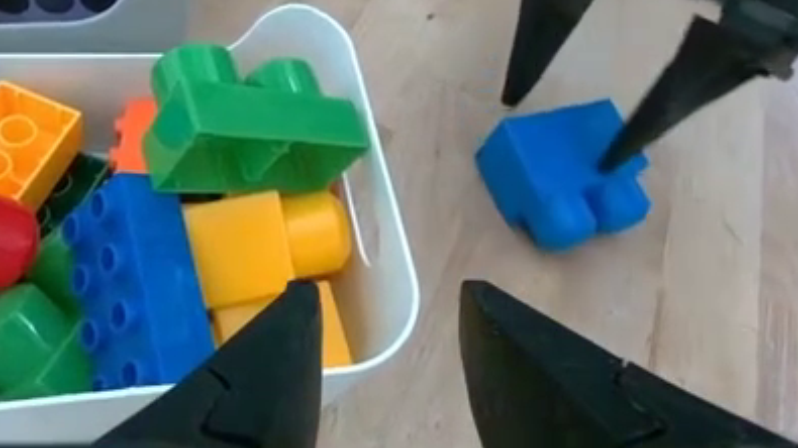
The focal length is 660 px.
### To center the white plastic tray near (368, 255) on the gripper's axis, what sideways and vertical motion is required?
0.003 m to the right, 0.033 m down

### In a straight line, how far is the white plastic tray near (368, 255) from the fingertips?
0.092 m

